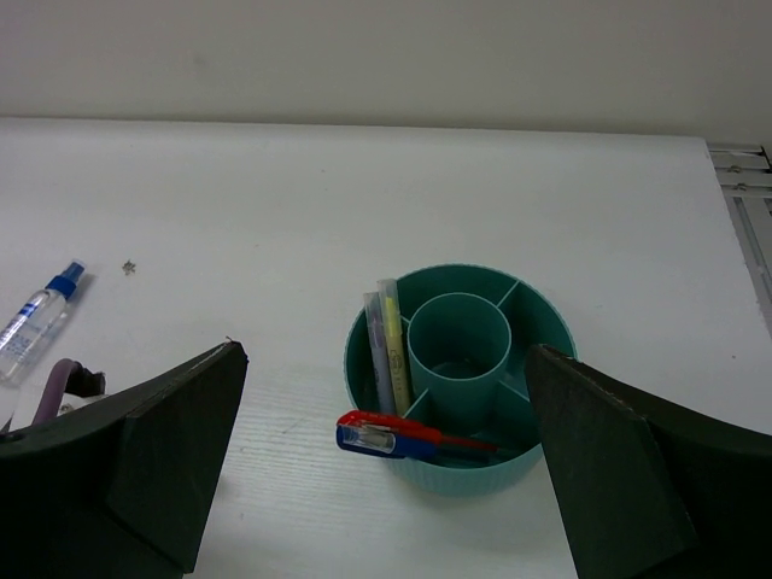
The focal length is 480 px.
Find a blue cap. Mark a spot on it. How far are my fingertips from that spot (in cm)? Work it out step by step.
Where the fingertips would meet: at (382, 354), depth ≈ 14.9 cm
Blue cap: at (65, 282), depth ≈ 47.8 cm
Forward = object depth - fingertip depth = 47.8 - 14.9 = 32.9 cm
Right of the fingertips ≈ -32.1 cm
Down from the fingertips ≈ -2.6 cm
Straight-line distance = √(forward² + right² + down²) = √(32.9² + (-32.1)² + (-2.6)²) = 46.0 cm
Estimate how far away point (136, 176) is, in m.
0.60
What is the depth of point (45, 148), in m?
0.66
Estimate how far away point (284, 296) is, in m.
0.47
